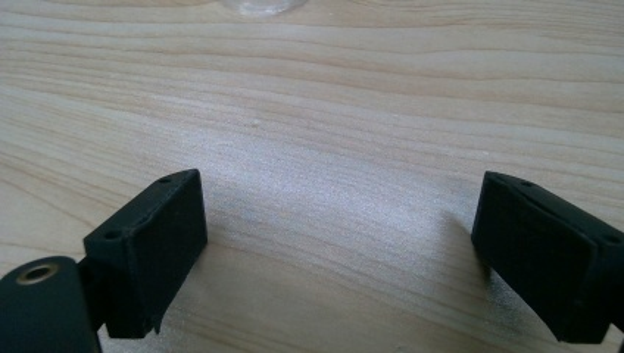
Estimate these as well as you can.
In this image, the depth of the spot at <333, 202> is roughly 4.2 inches.
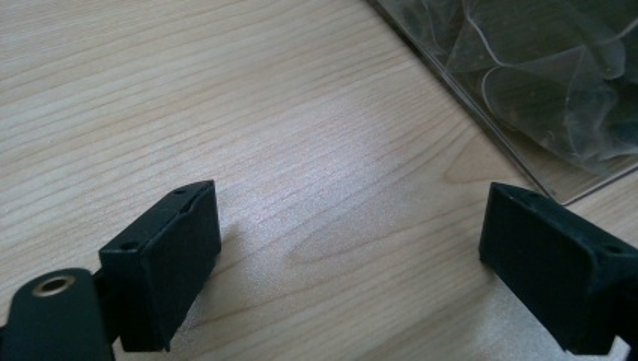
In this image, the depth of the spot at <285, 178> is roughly 5.8 inches.
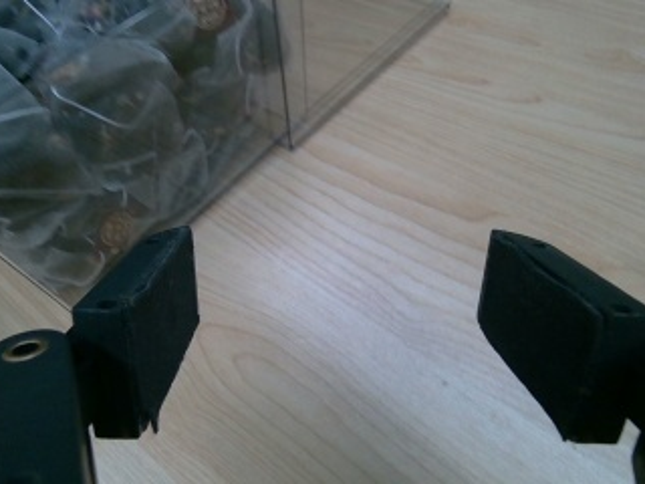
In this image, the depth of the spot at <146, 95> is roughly 6.3 inches.
